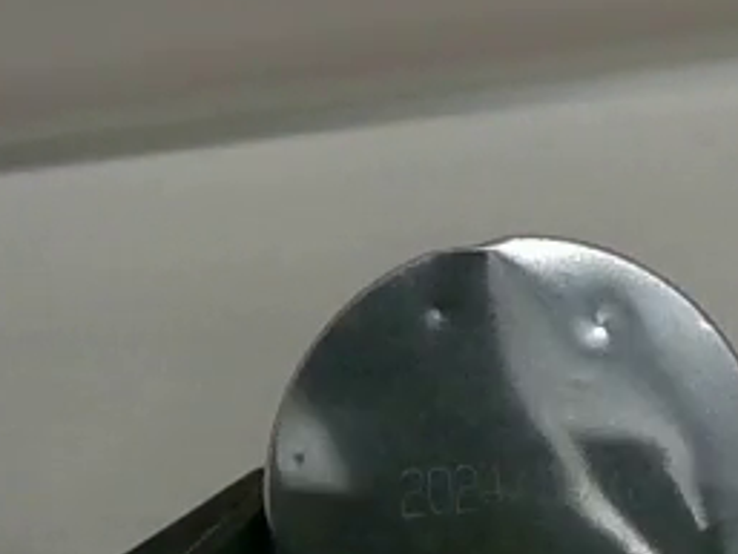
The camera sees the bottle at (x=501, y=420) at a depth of 12.4 cm.
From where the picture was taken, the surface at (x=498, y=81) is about 58.3 cm away.
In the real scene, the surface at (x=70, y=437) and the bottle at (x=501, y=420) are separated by 43.0 cm, point to point.
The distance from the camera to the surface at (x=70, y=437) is 52.5 cm.
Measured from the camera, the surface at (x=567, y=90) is 57.0 cm away.
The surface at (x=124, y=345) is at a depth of 54.5 cm.
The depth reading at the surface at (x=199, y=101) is 61.1 cm.
